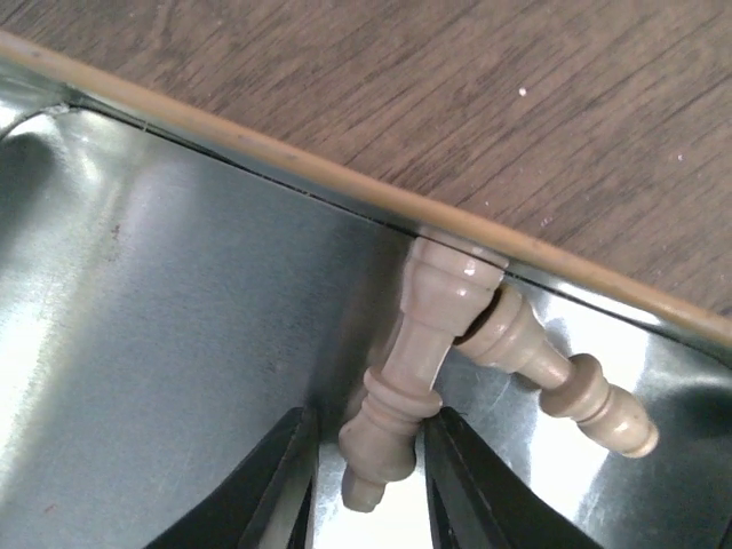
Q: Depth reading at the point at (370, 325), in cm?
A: 10.0
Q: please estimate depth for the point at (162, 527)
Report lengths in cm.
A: 10.5
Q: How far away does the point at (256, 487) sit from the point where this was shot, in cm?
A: 6.0
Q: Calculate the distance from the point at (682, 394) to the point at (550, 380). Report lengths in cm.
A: 3.5
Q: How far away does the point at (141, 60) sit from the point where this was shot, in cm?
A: 10.2
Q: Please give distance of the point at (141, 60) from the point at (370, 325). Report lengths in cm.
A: 8.0
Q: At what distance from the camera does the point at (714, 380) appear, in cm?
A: 9.8
